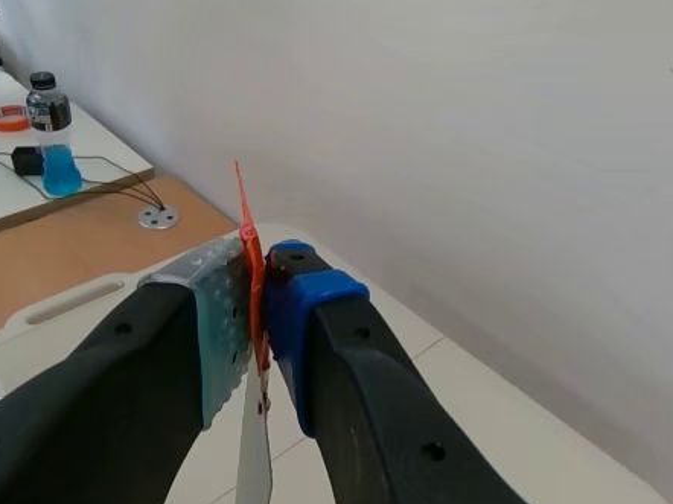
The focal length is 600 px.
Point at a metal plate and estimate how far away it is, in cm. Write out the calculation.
Position in the image: (154, 218)
Endpoints: (139, 217), (178, 217)
Size in pixels = 178 - 139 = 39 px
True size ≈ 7.1 cm
Distance from the camera = focal length * true size / size in pixels = 600 * 7.1 / 39 = 109.2 cm
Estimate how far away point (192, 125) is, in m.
1.084
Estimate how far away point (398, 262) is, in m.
0.826
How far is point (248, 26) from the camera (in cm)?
86.3
